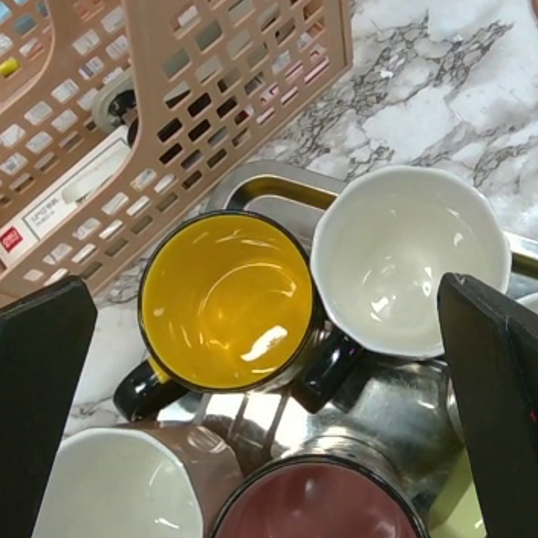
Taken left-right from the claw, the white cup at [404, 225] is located 5.9 centimetres right.
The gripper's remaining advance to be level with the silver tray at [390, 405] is 5.4 centimetres.
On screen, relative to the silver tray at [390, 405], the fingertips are higher.
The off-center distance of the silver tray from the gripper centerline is 6.3 centimetres right.
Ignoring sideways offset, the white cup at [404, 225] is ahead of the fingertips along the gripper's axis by 9.0 centimetres.
